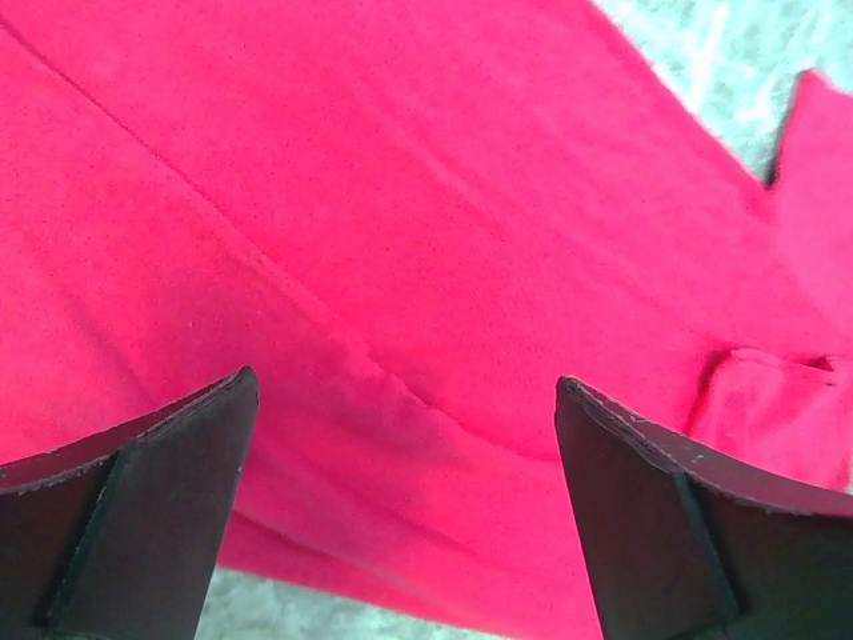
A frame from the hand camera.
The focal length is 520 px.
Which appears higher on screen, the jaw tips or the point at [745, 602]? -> The jaw tips
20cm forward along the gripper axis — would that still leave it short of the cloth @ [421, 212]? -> No
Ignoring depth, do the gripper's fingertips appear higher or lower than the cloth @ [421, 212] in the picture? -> Lower
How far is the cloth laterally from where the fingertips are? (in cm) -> 0.3cm right
